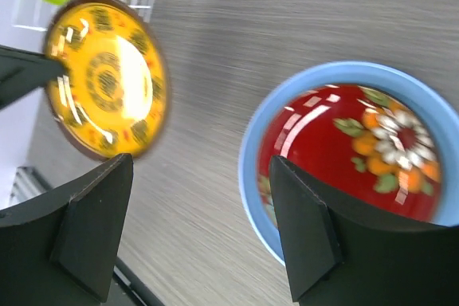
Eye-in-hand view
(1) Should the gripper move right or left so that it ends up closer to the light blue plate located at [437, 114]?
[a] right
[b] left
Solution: [a]
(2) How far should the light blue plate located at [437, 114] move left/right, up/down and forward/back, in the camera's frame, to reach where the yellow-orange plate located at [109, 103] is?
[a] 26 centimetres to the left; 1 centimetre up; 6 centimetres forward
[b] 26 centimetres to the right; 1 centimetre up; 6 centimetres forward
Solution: [a]
